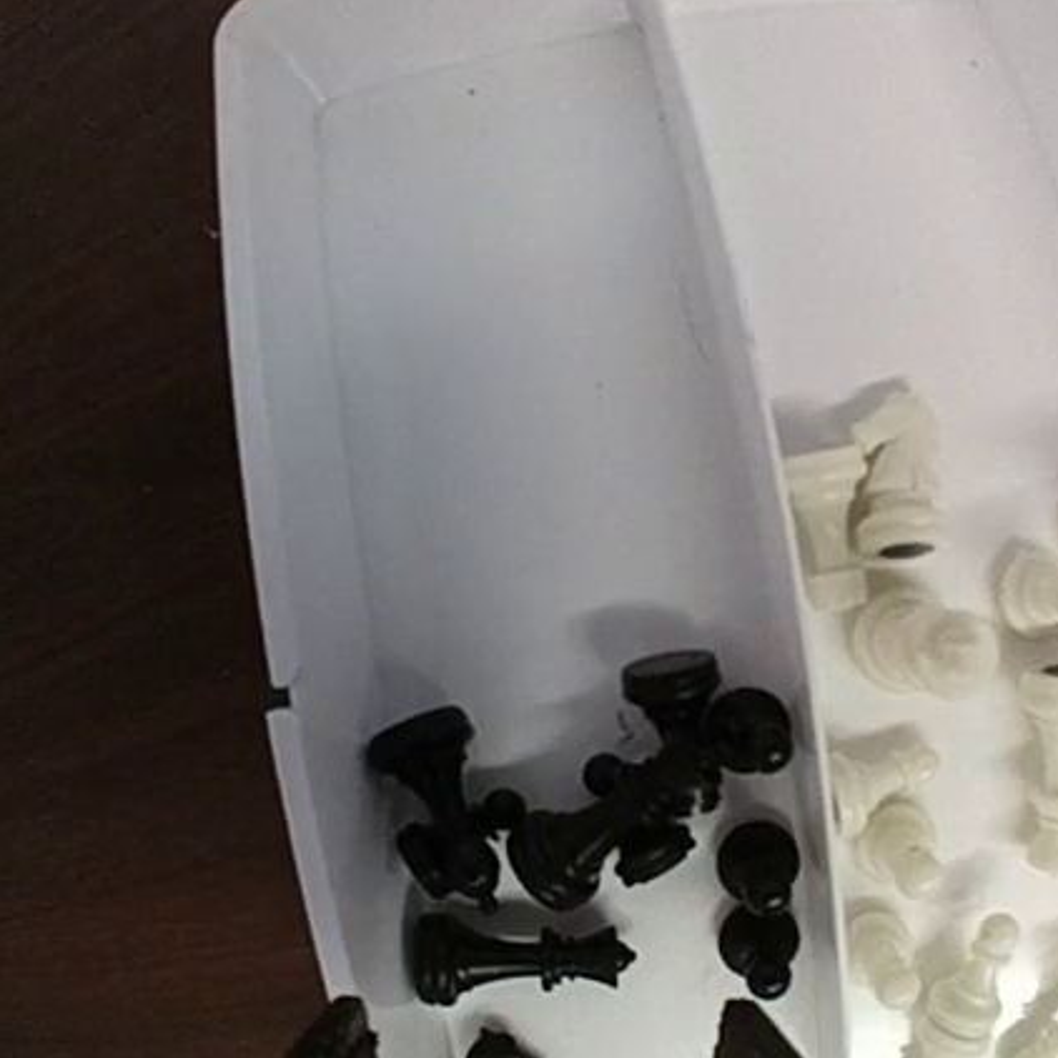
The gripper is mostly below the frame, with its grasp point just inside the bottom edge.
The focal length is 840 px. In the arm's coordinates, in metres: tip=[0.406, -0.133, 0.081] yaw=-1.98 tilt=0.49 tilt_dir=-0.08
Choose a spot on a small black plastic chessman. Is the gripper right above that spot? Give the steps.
Small black plastic chessman: at (455, 956)
Going straight down, the gripper lands at: (601, 892)
Error right in the image ≈ -0.027 m
Error up in the image ≈ -0.012 m
Image right, in the arm's axes = (cos(yaw), sin(yaw)) = (cos(-1.98), sin(-1.98)) = (-0.398, -0.917)
Image up, in the arm's axes = (-sin(yaw), cos(yaw)) = (0.917, -0.398)
Move = error right × image right + error up × image up = -0.027 × (-0.398, -0.917) + (-0.012) × (0.917, -0.398) = (0.000, 0.030) m
Goal = tip + move = (0.406, -0.133) + (0.000, 0.030) = (0.406, -0.103) m
Distance to move = √(0.000² + 0.030²) = 0.030 m
Lined up (within 0.02 m)? 0.030 ≥ 0.02, so no
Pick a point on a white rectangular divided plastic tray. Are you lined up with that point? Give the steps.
White rectangular divided plastic tray: at (577, 241)
Going straight down, the gripper lands at: (601, 892)
Error right in the image ≈ -0.005 m
Error up in the image ≈ 0.127 m
Image right, in the arm's axes = (cos(yaw), sin(yaw)) = (cos(-1.98), sin(-1.98)) = (-0.398, -0.917)
Image up, in the arm's axes = (-sin(yaw), cos(yaw)) = (0.917, -0.398)
Move = error right × image right + error up × image up = -0.005 × (-0.398, -0.917) + 0.127 × (0.917, -0.398) = (0.118, -0.046) m
Goal = tip + move = (0.406, -0.133) + (0.118, -0.046) = (0.524, -0.179) m
Distance to move = √(0.118² + (-0.046)²) = 0.127 m
Lined up (within 0.02 m)? 0.127 ≥ 0.02, so no
